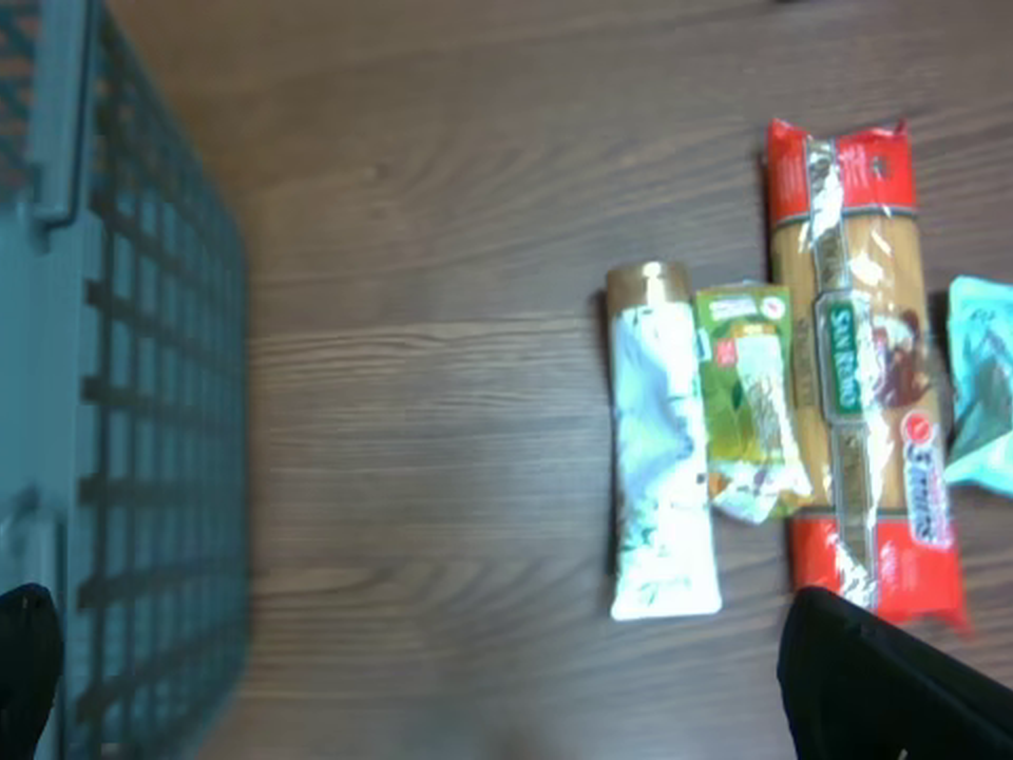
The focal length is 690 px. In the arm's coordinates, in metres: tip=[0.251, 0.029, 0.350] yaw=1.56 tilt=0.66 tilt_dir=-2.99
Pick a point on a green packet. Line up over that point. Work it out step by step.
Green packet: at (758, 473)
Going straight down, the gripper lands at: (473, 541)
Error right in the image ≈ 0.164 m
Error up in the image ≈ 0.041 m
Image right, in the arm's axes = (cos(yaw), sin(yaw)) = (cos(1.56), sin(1.56)) = (0.011, 1.000)
Image up, in the arm's axes = (-sin(yaw), cos(yaw)) = (-1.000, 0.011)
Move = error right × image right + error up × image up = 0.164 × (0.011, 1.000) + 0.041 × (-1.000, 0.011) = (-0.039, 0.164) m
Target = tip + move = (0.251, 0.029) + (-0.039, 0.164) = (0.212, 0.193) m
Distance to move = √((-0.039)² + 0.164²) = 0.169 m
Lined up before the move (within 0.02 m)? 0.169 ≥ 0.02, so no
